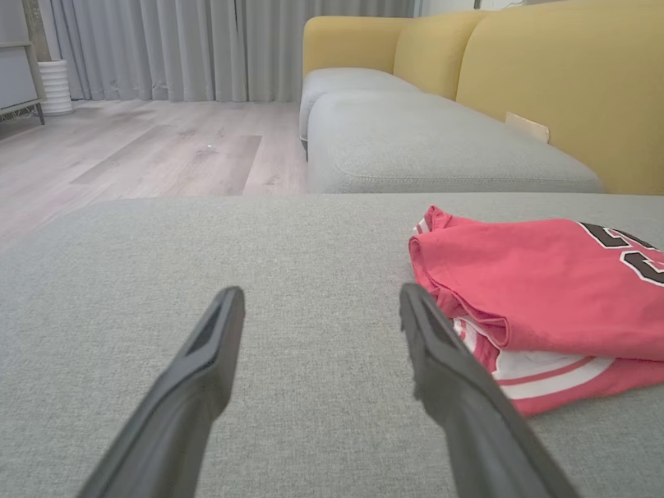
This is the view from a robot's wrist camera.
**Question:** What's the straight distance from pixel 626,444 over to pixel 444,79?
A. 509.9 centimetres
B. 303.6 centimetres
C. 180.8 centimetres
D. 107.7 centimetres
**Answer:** C.

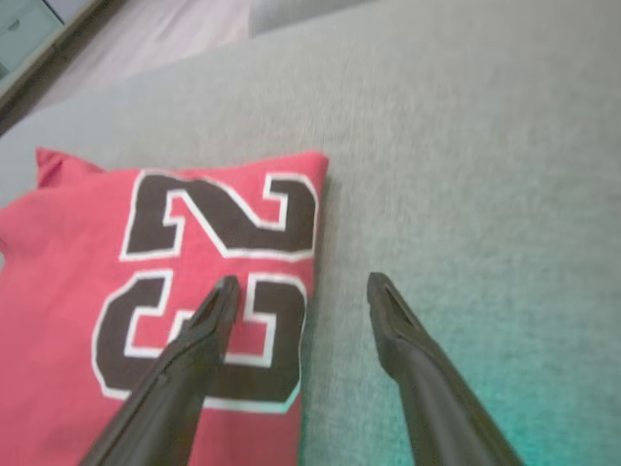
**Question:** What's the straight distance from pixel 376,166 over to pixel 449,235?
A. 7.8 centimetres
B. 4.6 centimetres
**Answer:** B.

